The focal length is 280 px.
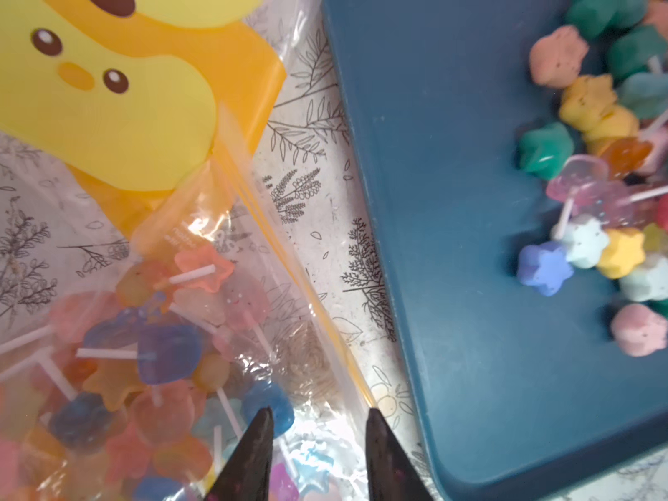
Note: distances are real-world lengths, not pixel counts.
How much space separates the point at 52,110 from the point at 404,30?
0.138 meters

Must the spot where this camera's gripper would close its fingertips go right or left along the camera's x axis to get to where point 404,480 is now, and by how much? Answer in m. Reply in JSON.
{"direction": "right", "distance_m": 0.020}

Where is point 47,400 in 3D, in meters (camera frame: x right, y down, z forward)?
(-0.108, 0.053, 0.100)

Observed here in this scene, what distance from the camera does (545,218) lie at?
14.5 centimetres

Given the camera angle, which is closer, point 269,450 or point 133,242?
point 269,450

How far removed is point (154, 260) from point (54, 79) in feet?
0.198

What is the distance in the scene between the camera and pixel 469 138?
13.7 cm

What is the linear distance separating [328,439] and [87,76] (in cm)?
15.9

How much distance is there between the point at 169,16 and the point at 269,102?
0.131ft

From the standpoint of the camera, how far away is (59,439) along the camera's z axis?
0.323 feet

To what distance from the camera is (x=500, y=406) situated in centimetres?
14.2

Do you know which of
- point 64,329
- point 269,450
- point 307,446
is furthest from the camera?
point 307,446

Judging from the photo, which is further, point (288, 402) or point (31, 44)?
point (288, 402)

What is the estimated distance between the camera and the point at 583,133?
145 millimetres

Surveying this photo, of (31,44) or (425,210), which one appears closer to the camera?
(31,44)

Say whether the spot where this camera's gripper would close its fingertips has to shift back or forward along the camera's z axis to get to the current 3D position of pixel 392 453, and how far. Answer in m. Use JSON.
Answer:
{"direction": "back", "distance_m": 0.022}

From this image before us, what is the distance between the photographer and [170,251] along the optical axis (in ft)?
0.358

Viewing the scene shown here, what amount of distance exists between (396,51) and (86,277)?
162 millimetres

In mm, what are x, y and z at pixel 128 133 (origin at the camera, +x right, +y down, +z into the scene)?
(-71, -38, 95)

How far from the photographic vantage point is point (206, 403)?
10.6cm

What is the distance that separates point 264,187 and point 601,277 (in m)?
0.177

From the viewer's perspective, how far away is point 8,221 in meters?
0.105

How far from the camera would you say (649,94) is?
0.443 ft

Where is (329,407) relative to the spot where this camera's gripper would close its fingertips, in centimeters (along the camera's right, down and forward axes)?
(0.2, 1.4, 3.4)

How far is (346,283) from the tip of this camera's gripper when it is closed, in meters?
0.054

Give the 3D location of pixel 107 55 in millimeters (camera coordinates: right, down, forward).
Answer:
(-74, -60, 91)

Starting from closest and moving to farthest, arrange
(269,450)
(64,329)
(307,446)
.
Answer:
(269,450), (64,329), (307,446)
